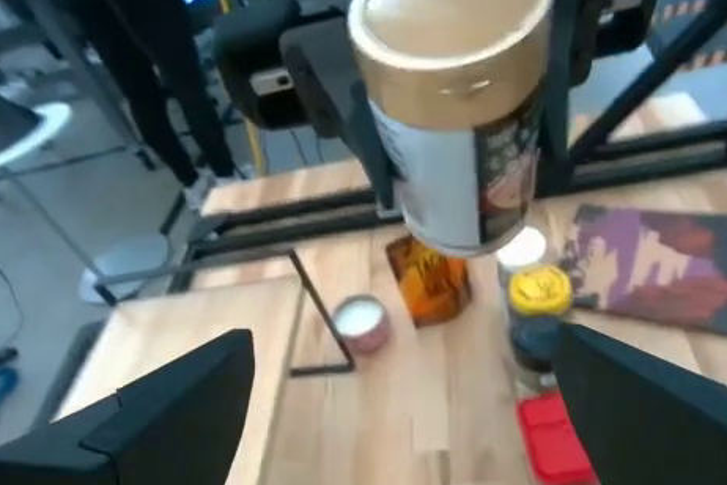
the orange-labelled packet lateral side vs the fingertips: right
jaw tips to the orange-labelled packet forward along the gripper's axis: 38.8 cm
